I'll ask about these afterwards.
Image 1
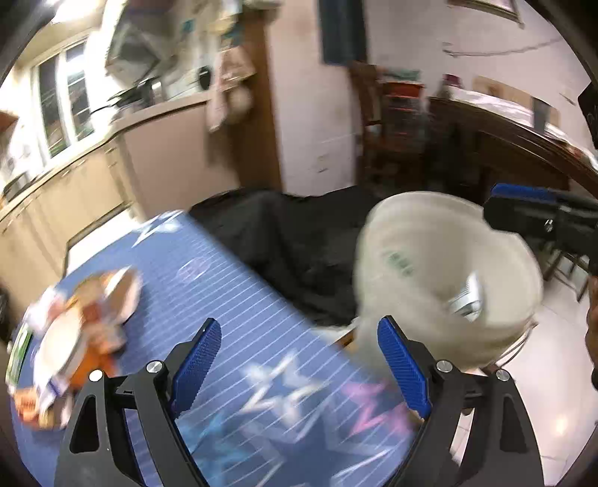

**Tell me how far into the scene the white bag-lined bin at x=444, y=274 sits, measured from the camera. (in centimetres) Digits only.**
35.2

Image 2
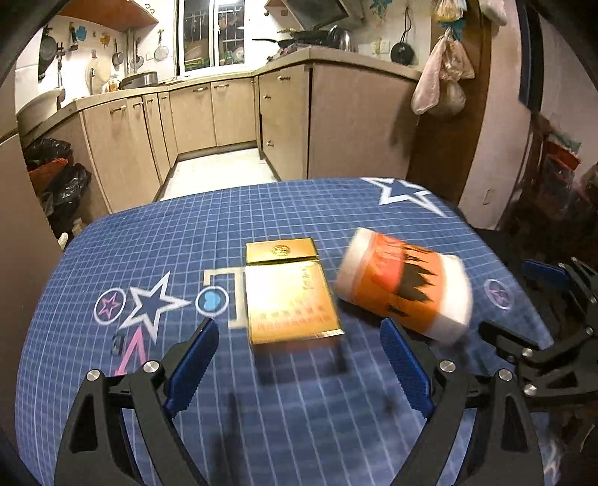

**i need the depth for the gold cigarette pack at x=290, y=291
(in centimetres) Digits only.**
14.5

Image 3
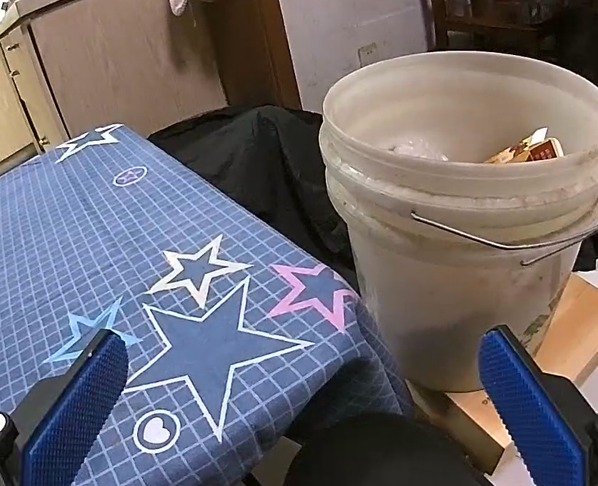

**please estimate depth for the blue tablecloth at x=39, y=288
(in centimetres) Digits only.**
32.3

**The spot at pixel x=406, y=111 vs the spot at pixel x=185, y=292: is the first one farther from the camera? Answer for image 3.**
yes

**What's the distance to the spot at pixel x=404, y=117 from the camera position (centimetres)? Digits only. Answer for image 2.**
75.6

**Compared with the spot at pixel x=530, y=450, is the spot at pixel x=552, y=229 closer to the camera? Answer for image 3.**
no

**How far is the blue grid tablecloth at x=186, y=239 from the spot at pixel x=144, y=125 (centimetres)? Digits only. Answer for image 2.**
135.7

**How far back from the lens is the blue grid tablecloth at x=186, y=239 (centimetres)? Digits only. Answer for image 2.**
21.9

